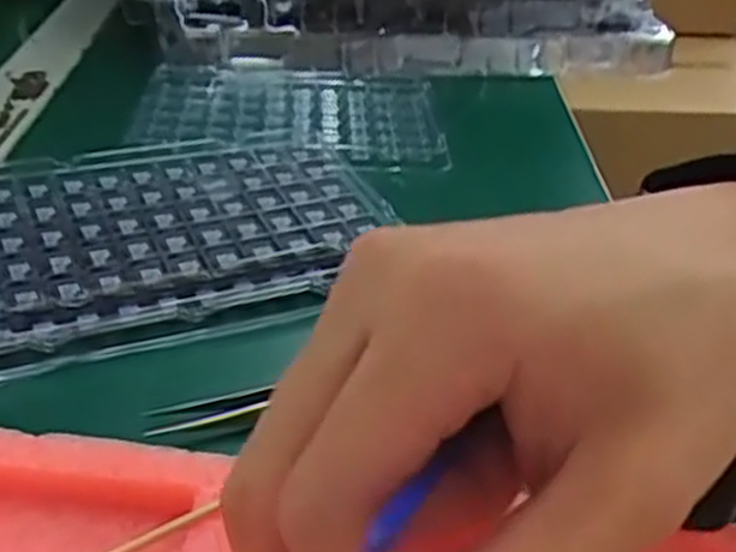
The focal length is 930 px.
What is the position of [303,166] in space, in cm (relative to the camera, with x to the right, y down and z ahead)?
(-3.1, -5.2, 43.7)

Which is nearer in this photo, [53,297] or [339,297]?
[339,297]

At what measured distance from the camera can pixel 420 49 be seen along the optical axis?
1.915ft

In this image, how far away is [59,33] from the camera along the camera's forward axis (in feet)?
2.044

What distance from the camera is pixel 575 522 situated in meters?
0.160

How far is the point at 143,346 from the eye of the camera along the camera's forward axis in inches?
13.19

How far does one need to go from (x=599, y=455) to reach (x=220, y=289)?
209 millimetres

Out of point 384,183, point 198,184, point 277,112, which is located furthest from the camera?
point 277,112

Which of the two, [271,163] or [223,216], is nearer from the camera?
[223,216]

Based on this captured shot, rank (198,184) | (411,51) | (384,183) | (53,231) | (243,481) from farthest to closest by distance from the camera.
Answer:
(411,51) > (384,183) > (198,184) > (53,231) > (243,481)

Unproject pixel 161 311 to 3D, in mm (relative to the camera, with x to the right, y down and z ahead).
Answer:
(-76, 13, 340)

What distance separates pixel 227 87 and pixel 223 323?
237mm

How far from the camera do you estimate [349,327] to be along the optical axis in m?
0.173

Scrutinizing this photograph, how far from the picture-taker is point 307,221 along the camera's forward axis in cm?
39.1

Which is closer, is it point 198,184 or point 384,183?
point 198,184

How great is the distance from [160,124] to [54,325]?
199 mm

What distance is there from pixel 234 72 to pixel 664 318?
1.403 ft

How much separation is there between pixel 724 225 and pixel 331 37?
412mm

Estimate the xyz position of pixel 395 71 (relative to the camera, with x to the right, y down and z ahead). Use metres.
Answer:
(0.017, -0.126, 0.574)

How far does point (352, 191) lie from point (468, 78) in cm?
20.4

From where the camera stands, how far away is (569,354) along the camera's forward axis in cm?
16.1

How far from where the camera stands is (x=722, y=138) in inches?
76.63

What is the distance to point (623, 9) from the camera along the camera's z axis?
0.612 m
